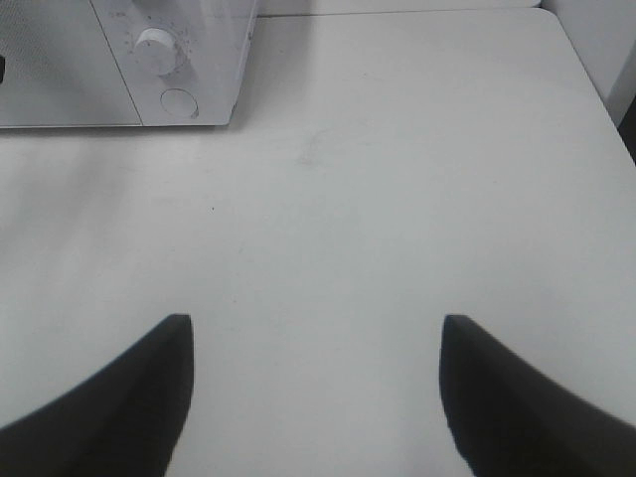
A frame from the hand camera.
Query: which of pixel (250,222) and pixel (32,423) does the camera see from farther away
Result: Pixel (250,222)
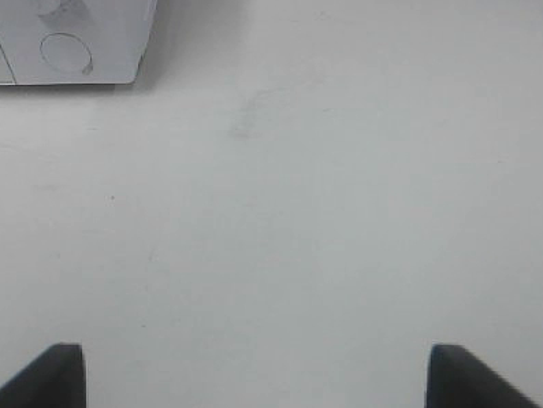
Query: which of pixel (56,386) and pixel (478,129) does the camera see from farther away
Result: Pixel (478,129)
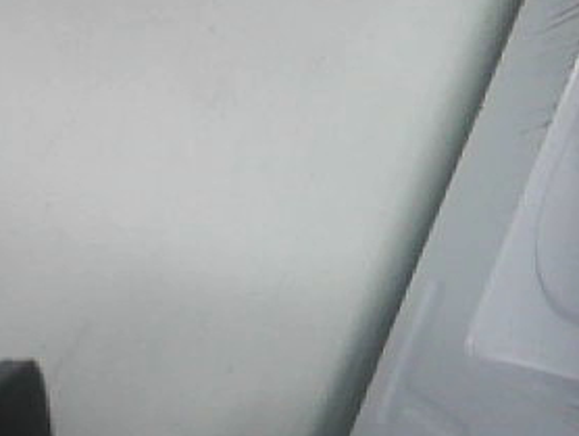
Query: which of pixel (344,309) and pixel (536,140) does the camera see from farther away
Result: Pixel (344,309)
